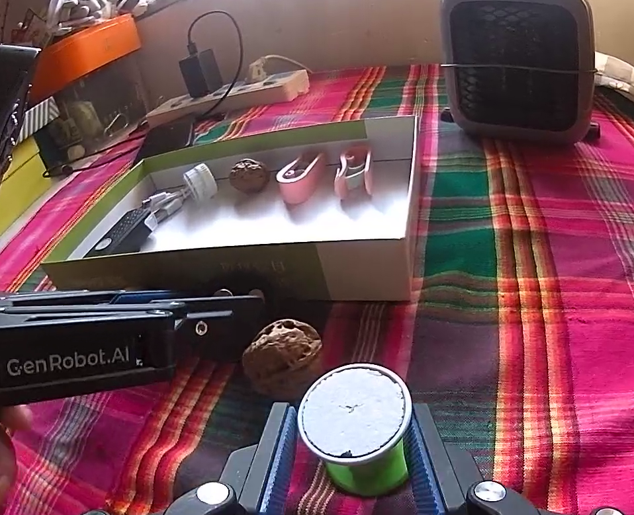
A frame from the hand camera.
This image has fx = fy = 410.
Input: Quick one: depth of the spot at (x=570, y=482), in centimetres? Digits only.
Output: 9.9
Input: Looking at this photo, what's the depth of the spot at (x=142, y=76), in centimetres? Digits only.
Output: 70.0
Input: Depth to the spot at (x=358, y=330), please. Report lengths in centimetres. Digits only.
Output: 17.5
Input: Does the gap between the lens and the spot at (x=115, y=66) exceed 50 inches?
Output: No.
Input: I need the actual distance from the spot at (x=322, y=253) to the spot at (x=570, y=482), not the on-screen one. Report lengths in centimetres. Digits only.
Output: 13.1
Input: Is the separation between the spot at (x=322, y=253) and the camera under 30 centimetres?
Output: Yes.
